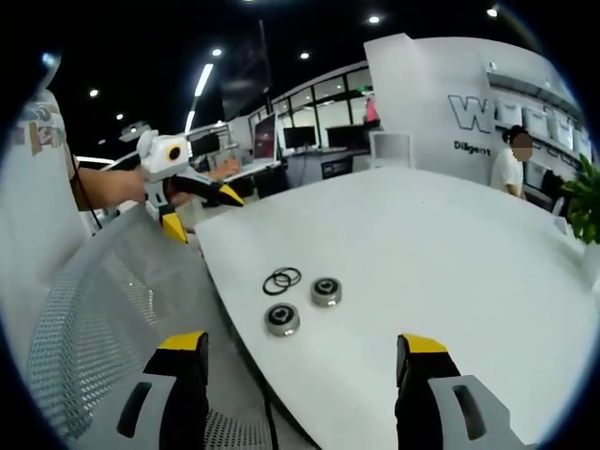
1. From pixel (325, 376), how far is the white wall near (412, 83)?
278 centimetres.
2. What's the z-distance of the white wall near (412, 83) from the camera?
157 centimetres.
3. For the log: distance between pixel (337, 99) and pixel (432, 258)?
378 centimetres.
